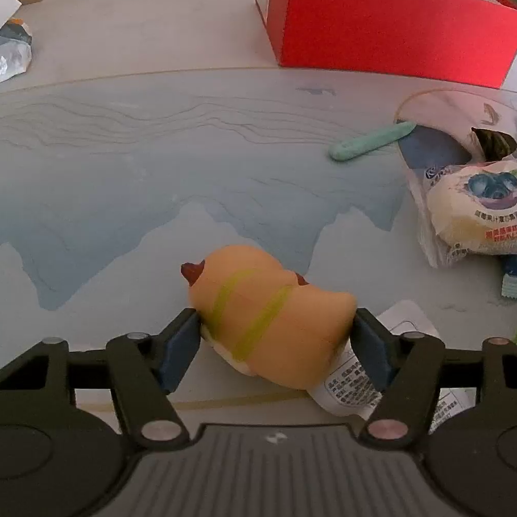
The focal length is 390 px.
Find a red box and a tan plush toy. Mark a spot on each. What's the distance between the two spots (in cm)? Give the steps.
Red box: pixel (337, 2), depth ≈ 29.8 cm
Tan plush toy: pixel (280, 328), depth ≈ 13.1 cm
Offset across the image ≈ 23.8 cm
Depth offset = 29.8 − 13.1 = 16.7 cm
Straight-line distance = √(offset across the image² + depth offset²) = √(23.8² + 16.7²) = 29.1 cm
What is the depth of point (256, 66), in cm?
34.9
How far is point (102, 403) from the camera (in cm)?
15.0
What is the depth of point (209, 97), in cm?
30.7
